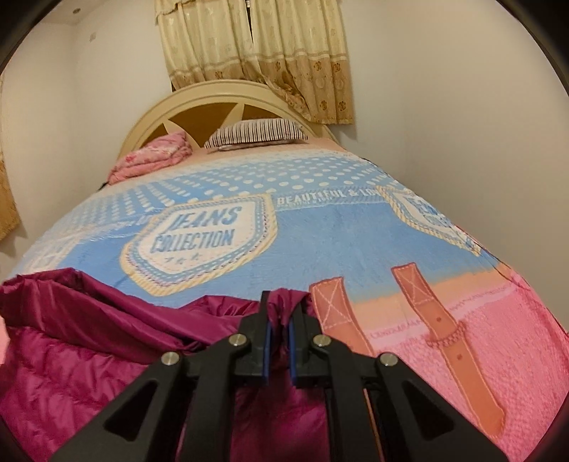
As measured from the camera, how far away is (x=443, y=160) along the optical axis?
40.27 inches

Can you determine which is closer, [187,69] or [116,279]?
[116,279]

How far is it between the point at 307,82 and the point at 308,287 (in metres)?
1.507

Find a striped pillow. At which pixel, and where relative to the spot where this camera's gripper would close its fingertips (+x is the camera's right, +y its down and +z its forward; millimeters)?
(256,133), offset (-126, -675, 1034)

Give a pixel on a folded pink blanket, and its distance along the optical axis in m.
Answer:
(153,158), 1.077 m

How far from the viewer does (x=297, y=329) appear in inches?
3.43

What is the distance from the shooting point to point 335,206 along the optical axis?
1.439 ft

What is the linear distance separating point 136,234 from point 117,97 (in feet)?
5.655

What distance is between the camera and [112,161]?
1.426m

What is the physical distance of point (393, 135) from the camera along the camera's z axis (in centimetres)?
145.4

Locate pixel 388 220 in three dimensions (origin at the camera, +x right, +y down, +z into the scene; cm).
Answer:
(21.2, -4.4, 38.0)

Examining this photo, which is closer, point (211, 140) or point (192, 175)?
point (192, 175)

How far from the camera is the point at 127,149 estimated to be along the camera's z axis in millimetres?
1373

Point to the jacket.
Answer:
(82, 348)

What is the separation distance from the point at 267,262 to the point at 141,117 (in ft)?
5.724

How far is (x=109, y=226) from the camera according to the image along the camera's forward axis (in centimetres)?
48.7

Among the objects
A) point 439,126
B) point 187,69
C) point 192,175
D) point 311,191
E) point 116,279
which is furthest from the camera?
point 187,69

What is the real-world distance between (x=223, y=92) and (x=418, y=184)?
5.212 feet

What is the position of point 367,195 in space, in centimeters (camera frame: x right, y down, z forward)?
(21.2, -11.1, 47.7)

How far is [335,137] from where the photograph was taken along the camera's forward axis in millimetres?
1510
